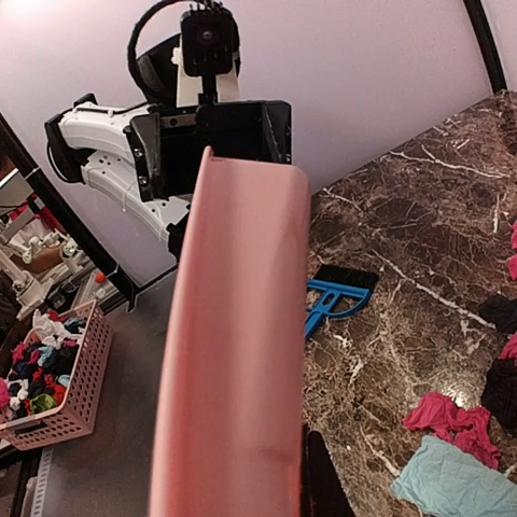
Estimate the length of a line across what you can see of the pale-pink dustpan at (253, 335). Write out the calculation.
Actual size ≈ 3.0 cm
Endpoints: (168, 332), (303, 337)
Size in the image = √((303 - 168)² + (337 - 332)²) = 135 px
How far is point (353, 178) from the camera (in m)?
0.713
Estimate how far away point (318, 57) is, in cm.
65.4
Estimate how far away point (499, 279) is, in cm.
37.0
